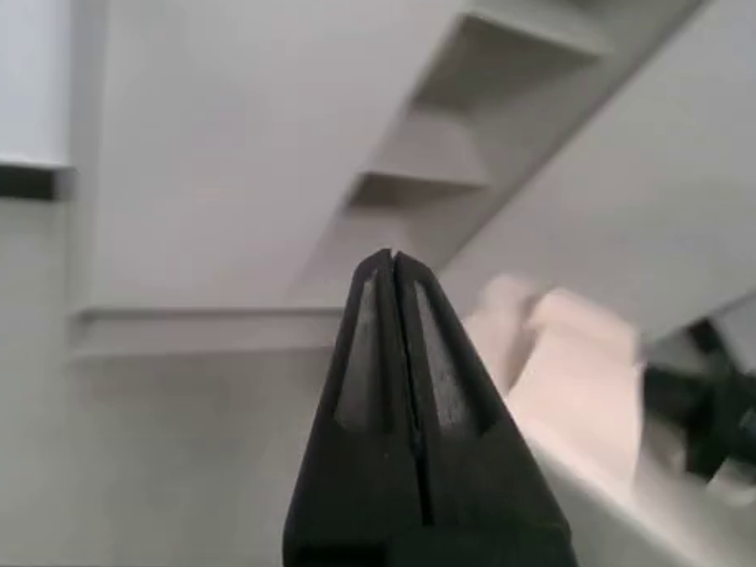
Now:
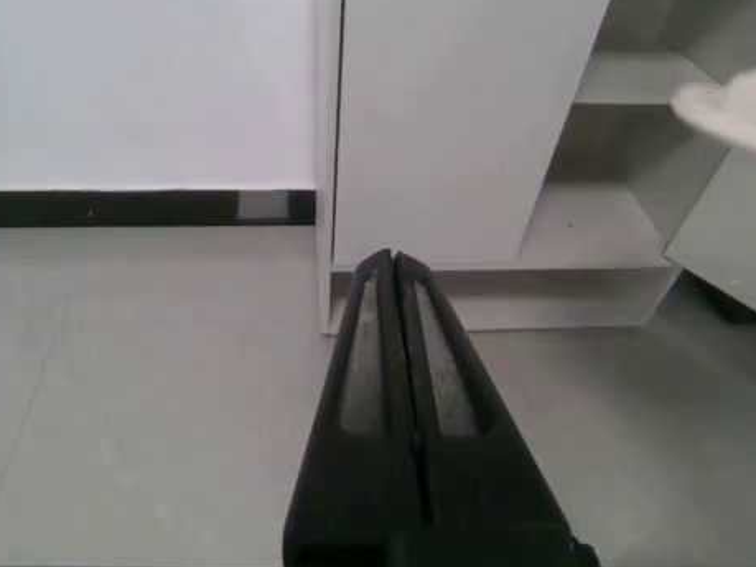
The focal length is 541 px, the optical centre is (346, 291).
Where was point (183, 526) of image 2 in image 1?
out of view
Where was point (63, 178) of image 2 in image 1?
out of view
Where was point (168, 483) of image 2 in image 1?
out of view
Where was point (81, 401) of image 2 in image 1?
out of view
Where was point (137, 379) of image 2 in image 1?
out of view
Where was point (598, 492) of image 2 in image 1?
out of view
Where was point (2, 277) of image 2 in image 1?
out of view
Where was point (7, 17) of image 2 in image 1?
out of view
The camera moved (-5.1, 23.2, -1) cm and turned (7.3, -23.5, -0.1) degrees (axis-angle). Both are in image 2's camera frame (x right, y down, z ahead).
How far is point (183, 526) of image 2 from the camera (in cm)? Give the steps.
Same point in image 1: out of view, so can't triangulate
Depth ≈ 50.1 cm
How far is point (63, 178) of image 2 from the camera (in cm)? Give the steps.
Same point in image 1: out of view, so can't triangulate
Depth ≈ 71.6 cm
